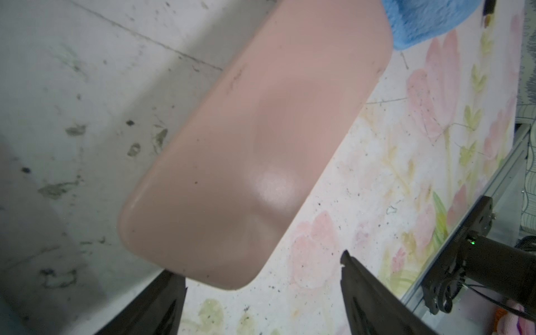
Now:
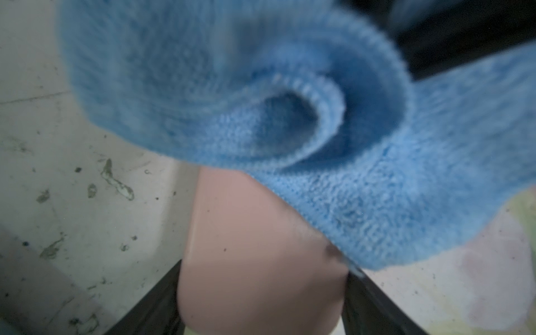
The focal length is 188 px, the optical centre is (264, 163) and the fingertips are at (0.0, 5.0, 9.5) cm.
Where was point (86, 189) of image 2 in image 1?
[129, 146]
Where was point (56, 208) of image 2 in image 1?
[86, 149]
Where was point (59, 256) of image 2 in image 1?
[63, 200]
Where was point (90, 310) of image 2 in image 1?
[72, 265]
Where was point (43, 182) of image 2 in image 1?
[83, 116]
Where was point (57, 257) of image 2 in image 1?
[60, 199]
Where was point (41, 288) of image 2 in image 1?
[22, 226]
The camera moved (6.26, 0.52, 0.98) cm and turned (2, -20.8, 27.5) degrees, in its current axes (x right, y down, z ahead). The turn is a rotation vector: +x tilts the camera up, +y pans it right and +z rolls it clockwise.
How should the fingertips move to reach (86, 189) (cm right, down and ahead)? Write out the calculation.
Same point in image 1: (129, 146)
Lens distortion: small
Corrected for the turn = (129, 146) rotated by (-2, 20.8, -27.5) degrees = (219, 194)
Parallax in x = 219 - 86 = 133 px
Pixels from centre = 219 - 264 = -45 px
Depth = (focal length * move right - pixels from centre * move ahead) / parallax = (188 * 6.26 - (-45) * 0.98) / 133 = (1176.88 - (-44.1)) / 133 = 1220.98 / 133 = 9.2 cm
Right of the camera = (x - centre x) * depth / focal length = (86 - 264) * 9.2 / 188 = -8.7 cm
Down from the camera = (y - centre y) * depth / focal length = (189 - 163) * 9.2 / 188 = 1.3 cm
Offset = (right, down, depth) - fingertips = (-8.7, 1.3, 9.2) - (0.0, 5.0, 9.5) = (-8.7, -3.7, -0.3) cm
Between the fingers? no
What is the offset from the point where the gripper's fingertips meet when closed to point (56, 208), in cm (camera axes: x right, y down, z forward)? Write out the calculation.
Same point in image 1: (86, 149)
Lens distortion: small
Corrected for the turn = (86, 149) rotated by (-2, 20.8, -27.5) degrees = (195, 210)
Parallax in x = 195 - 56 = 139 px
Pixels from centre = 195 - 264 = -69 px
Depth = (focal length * move right - pixels from centre * move ahead) / parallax = (188 * 6.26 - (-69) * 0.98) / 139 = (1176.88 - (-67.62)) / 139 = 1244.5 / 139 = 9.0 cm
Right of the camera ≈ -10.0 cm
Down from the camera ≈ 2.0 cm
Offset = (right, down, depth) - fingertips = (-10.0, 2.0, 9.0) - (0.0, 5.0, 9.5) = (-10.0, -3.0, -0.5) cm
Between the fingers? no
